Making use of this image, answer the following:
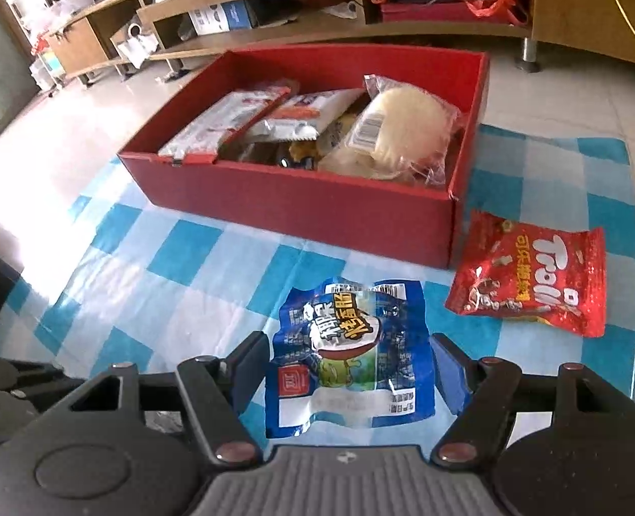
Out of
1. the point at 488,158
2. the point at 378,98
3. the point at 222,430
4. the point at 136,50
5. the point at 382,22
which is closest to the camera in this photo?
the point at 222,430

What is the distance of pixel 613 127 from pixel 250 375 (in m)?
0.888

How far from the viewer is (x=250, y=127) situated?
284 mm

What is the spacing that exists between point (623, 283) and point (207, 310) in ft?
0.989

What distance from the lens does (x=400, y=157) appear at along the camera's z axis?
228 millimetres

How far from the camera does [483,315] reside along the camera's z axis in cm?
21.3

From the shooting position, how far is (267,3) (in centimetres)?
92.6

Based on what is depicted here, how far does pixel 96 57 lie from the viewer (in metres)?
1.241

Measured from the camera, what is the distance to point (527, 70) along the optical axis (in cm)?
75.6

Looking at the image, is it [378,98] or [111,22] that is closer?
[378,98]

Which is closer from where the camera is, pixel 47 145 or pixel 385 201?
pixel 385 201

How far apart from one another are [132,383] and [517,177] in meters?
0.297

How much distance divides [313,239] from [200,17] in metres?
1.083

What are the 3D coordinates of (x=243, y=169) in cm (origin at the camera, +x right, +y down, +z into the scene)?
(-4.8, -5.7, 23.8)

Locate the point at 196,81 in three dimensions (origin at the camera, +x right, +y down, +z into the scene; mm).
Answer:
(-130, -184, 354)

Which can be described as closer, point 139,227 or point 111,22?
point 139,227

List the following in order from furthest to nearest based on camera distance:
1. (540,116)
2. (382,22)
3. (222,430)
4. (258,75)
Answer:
(382,22) → (540,116) → (258,75) → (222,430)

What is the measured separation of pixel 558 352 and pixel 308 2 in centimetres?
111.3

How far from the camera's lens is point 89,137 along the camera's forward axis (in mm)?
1163

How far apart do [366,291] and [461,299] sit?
101 mm

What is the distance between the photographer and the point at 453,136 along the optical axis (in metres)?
0.241

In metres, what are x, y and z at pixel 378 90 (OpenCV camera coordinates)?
(0.043, -0.121, 0.252)

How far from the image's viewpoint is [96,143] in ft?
3.668
